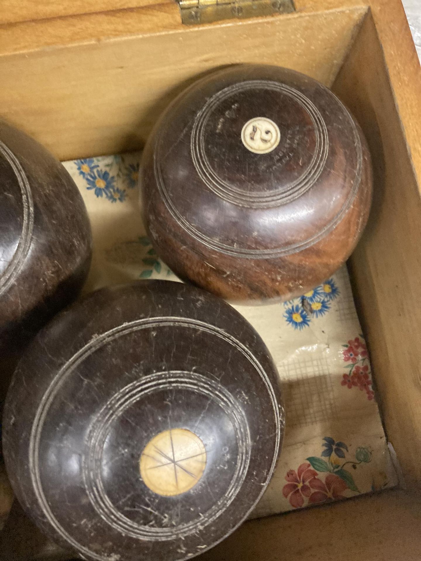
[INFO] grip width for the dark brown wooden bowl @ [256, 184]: 12 centimetres
